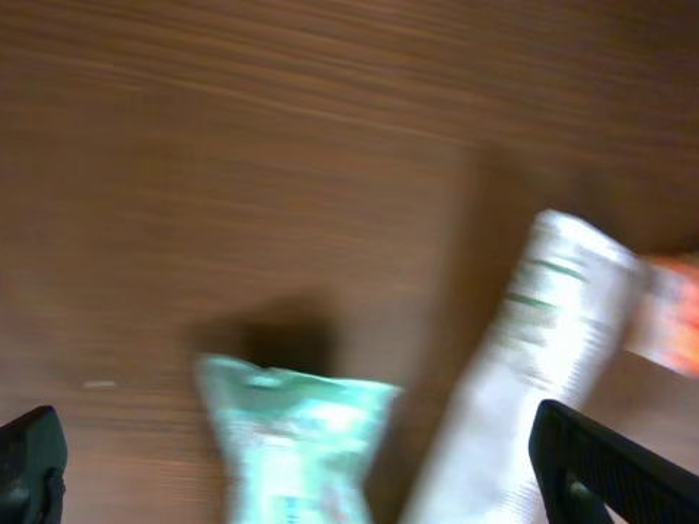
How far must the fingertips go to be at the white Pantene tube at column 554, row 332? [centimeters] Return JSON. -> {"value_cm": 15.0}
